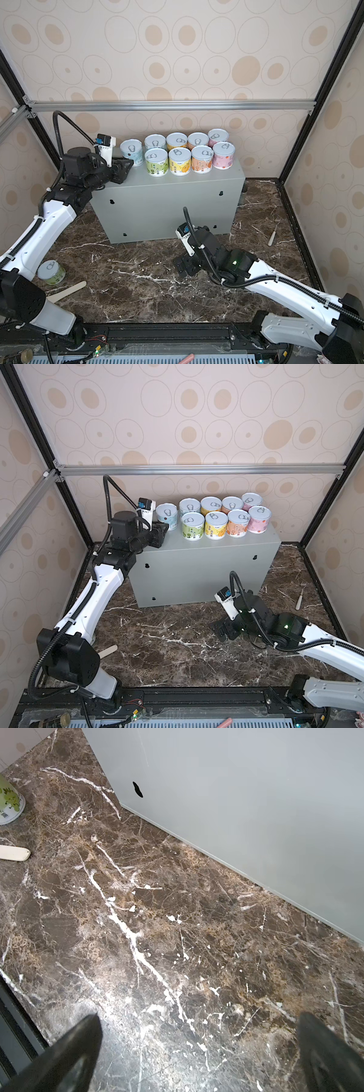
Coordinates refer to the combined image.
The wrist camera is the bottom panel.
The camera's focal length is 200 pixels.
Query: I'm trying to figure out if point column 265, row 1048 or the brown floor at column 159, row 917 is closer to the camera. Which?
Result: Point column 265, row 1048
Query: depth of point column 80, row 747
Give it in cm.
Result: ~45.6 centimeters
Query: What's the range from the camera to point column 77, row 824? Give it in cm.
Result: ~38.8 centimeters
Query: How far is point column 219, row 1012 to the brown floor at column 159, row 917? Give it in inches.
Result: ~5.7 inches
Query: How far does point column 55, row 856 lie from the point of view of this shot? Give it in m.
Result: ~0.374 meters
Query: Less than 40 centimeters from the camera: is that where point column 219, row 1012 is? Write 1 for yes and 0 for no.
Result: 1
